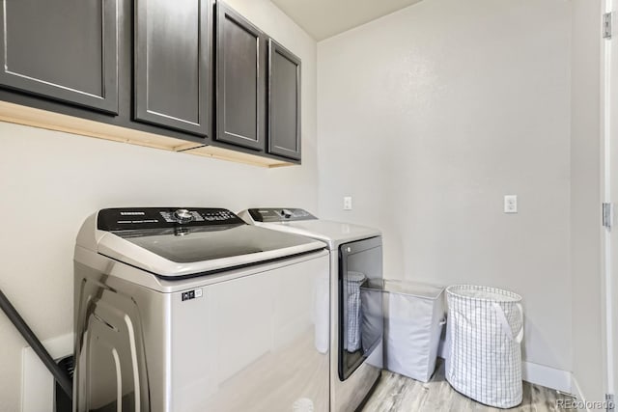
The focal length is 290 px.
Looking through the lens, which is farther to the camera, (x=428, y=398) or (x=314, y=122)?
(x=314, y=122)

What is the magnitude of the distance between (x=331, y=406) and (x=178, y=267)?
3.85ft

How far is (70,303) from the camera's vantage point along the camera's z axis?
121cm

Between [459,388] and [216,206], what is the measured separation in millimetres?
1957

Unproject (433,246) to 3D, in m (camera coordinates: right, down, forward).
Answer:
(0.98, 0.32, 2.29)

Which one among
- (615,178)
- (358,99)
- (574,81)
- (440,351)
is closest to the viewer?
(615,178)

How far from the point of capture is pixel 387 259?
2.48m

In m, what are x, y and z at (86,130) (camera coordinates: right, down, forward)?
(-0.93, -0.32, 1.21)

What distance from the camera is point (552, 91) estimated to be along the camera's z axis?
74.3 inches

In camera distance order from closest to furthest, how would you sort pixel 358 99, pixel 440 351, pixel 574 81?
pixel 574 81
pixel 440 351
pixel 358 99

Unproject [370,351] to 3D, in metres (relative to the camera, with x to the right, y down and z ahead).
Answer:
(0.39, 0.93, 1.83)

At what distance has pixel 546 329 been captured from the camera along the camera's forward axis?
75.4 inches

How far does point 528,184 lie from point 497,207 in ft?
0.77

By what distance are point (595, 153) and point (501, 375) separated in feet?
4.39

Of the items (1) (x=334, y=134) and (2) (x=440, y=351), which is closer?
(2) (x=440, y=351)

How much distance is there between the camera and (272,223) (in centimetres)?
185

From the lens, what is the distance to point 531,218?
1947 mm

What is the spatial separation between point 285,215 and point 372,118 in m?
1.24

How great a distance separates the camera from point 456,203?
86.7 inches

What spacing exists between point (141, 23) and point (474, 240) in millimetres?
2335

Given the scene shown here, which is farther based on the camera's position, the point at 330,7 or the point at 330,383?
the point at 330,7

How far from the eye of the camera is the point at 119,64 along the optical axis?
3.46 feet

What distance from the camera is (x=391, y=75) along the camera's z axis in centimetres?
250
